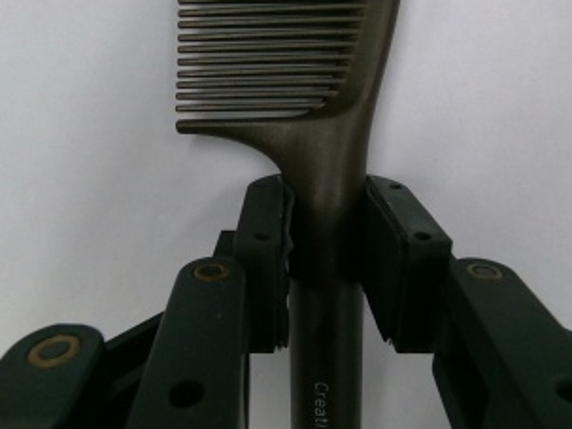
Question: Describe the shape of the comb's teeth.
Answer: The teeth are long, thin and straight.

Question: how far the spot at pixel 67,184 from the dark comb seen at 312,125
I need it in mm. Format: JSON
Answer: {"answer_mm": 66}

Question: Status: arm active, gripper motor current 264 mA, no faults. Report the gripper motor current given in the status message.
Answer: The gripper motor current is 264 mA.

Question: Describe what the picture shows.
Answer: A two-fingered gripper is closed around the handle of a dark comb, with a plain pale surface behind it.

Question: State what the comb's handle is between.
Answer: The two gripper jaws.

